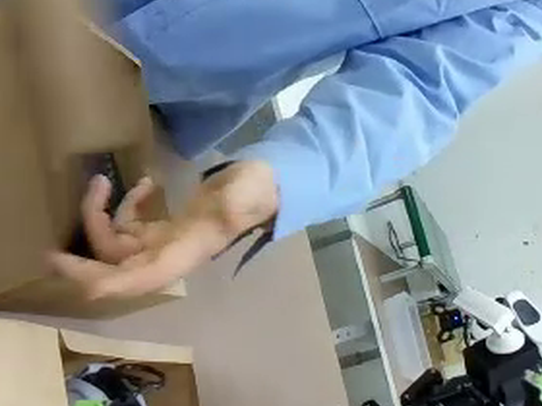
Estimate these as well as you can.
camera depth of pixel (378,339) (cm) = 200
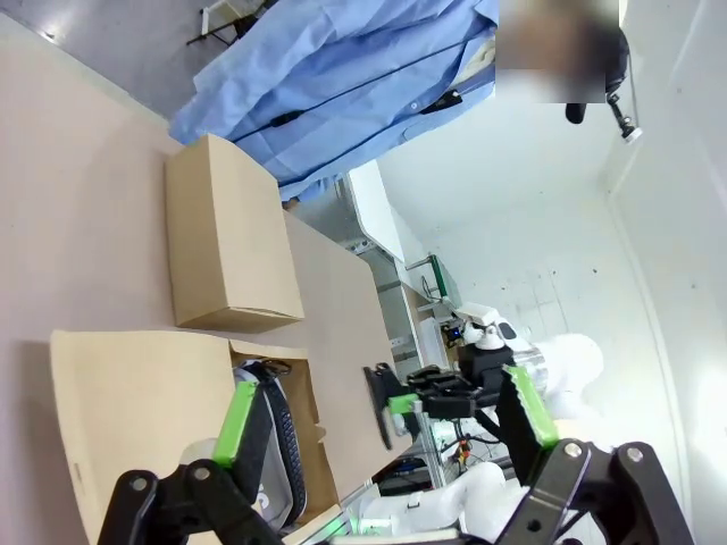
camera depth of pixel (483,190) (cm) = 322
